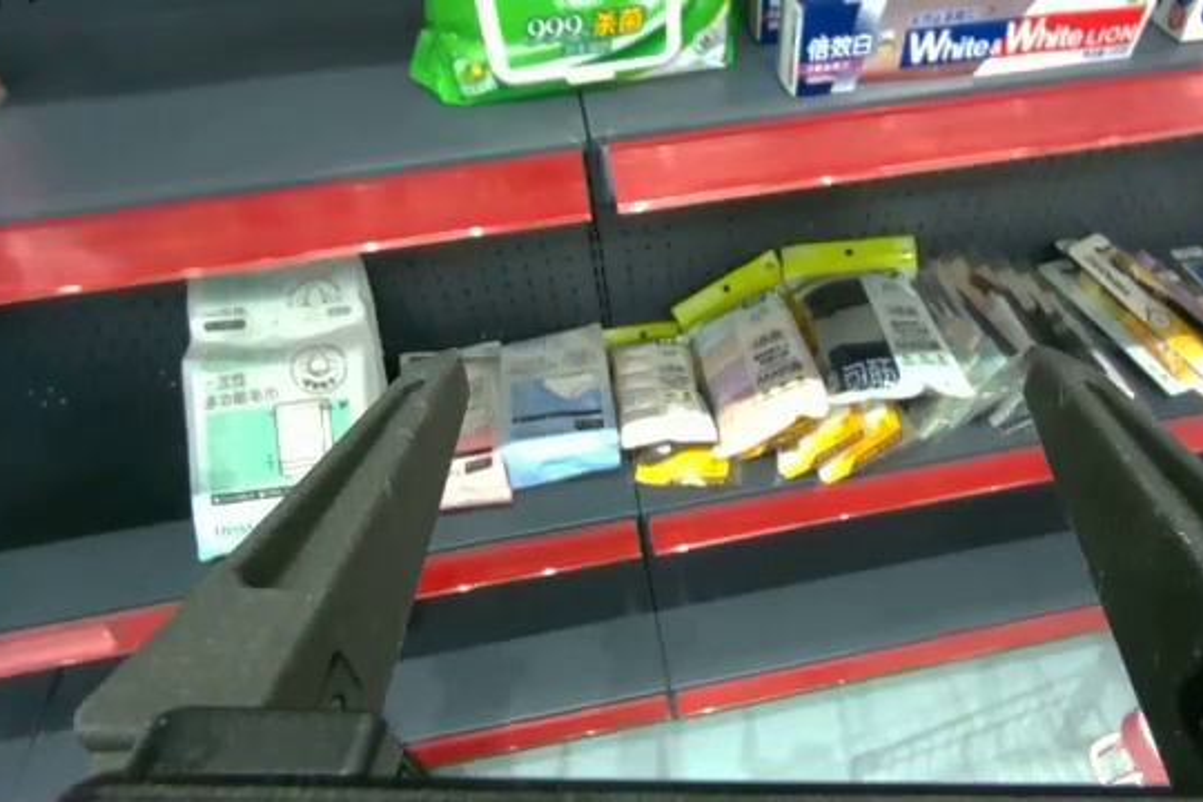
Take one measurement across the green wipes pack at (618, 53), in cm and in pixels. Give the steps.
Real size ≈ 20.6 cm
Edge pixels: (413, 53), (734, 53)
Size in the image = 734 − 413 = 321 px
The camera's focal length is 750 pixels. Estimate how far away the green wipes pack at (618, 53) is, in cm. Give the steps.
Distance = focal length × real size / size in the image = 750 × 20.6 / 321 = 48.1 cm
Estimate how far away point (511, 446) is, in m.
0.767
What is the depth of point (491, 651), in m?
1.077
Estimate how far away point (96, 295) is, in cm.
78.6
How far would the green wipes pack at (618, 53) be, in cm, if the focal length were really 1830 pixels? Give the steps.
Distance = focal length × real size / size in the image = 1830 × 20.6 / 321 = 117.4 cm
